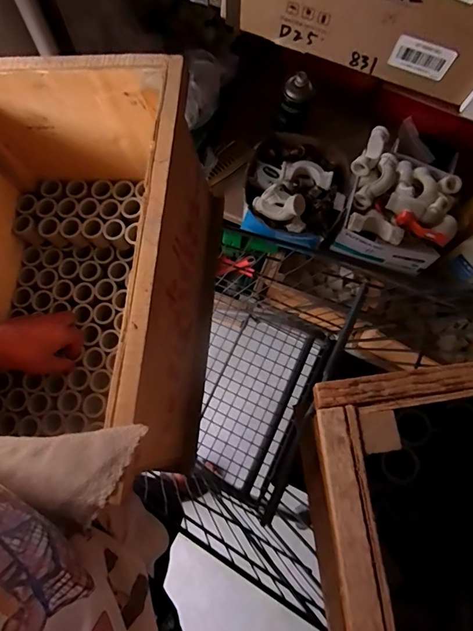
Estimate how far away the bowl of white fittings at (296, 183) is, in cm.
78.0
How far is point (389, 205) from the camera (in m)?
0.750
